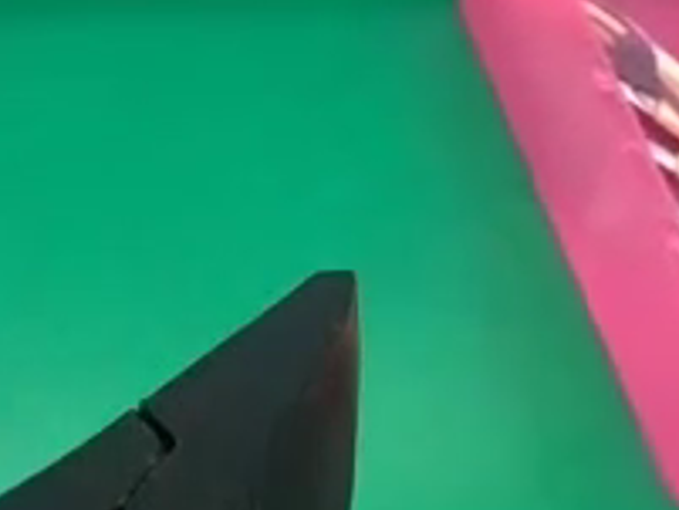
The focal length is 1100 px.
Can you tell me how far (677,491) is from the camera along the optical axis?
40.6 cm

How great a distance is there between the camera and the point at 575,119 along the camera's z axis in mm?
410

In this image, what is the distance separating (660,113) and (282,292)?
208 millimetres

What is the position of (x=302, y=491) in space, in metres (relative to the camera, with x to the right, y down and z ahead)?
(-0.002, 0.017, 0.083)

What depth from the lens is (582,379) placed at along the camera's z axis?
16.23 inches

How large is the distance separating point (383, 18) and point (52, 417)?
206mm

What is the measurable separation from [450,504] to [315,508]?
0.945 feet

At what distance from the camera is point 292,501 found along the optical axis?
0.266 ft

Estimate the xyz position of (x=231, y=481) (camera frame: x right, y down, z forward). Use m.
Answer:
(-0.006, 0.013, 0.068)

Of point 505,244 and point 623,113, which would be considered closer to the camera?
point 623,113

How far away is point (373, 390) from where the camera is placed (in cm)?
37.1

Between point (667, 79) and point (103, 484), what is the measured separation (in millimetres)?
454

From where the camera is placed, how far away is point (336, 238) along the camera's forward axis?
38.8 centimetres

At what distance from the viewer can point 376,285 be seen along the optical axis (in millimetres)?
388

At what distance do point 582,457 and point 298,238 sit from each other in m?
0.130

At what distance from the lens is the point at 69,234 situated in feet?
1.133

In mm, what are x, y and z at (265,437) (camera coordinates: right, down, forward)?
(-5, 12, 74)

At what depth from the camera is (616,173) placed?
398 millimetres

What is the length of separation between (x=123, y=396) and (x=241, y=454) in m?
0.271
